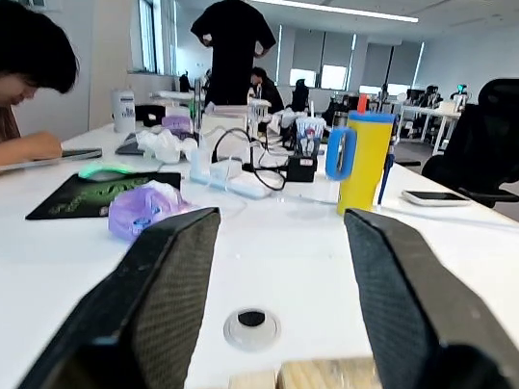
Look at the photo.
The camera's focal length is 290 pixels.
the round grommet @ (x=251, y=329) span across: 6cm.
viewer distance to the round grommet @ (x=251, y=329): 30cm.
